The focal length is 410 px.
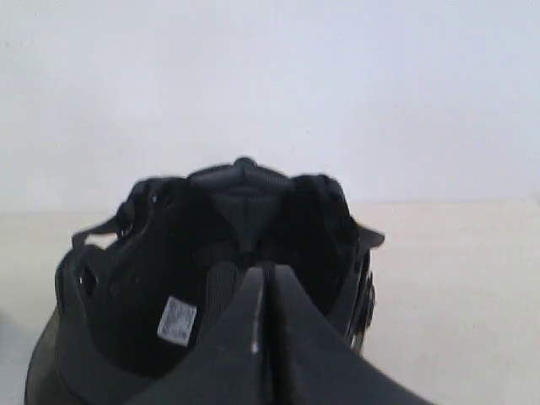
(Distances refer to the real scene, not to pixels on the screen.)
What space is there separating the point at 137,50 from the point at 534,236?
581mm

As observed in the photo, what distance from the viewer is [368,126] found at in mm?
597

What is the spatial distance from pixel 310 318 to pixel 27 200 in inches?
26.12

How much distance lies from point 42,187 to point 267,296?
62.7 centimetres

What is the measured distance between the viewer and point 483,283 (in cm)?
47.9

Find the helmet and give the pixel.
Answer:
[159,261]

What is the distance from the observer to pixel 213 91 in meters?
0.57

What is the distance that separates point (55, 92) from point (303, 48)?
336mm

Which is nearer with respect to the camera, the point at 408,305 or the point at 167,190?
the point at 167,190

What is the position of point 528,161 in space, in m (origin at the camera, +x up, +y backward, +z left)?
(0.037, -0.629, -0.389)

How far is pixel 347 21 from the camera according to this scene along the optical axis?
0.53 m

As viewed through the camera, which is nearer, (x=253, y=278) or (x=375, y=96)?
(x=253, y=278)

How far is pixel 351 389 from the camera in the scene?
0.06m

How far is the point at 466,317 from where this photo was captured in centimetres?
43.1

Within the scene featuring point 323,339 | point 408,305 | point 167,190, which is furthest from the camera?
point 408,305

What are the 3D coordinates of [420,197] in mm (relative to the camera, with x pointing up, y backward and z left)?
(-18, -658, -239)

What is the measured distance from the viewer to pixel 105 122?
584mm

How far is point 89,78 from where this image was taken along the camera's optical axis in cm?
55.5
